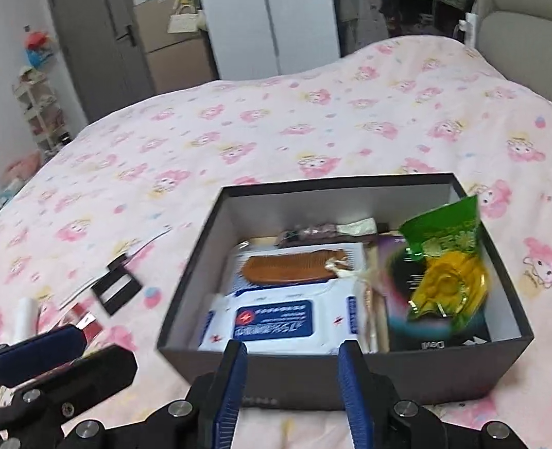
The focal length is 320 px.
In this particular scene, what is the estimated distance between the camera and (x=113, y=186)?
2.340 feet

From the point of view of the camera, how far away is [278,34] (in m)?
1.749

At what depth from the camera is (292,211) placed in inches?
16.33

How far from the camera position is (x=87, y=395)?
3.44 inches

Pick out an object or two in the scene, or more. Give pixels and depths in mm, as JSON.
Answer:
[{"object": "green snack packet", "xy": [445, 263], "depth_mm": 266}]

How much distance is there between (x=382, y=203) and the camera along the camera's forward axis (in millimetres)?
385

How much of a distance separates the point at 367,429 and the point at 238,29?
2134 millimetres

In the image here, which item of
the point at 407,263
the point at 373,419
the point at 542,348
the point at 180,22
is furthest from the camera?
the point at 180,22

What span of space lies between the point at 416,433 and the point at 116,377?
0.108 metres

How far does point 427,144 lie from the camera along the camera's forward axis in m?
0.596

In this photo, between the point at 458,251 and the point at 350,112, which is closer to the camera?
the point at 458,251

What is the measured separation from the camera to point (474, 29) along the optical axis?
38.05 inches

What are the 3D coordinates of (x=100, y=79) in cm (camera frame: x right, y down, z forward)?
(-162.1, -139.8, 241.1)

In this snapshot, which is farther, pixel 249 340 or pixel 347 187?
pixel 347 187

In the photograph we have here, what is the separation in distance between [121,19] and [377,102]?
8.103 feet

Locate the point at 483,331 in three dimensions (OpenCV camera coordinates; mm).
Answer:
(203, 99, 250)

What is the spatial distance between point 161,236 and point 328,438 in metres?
0.411

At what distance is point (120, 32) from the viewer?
2.134 meters
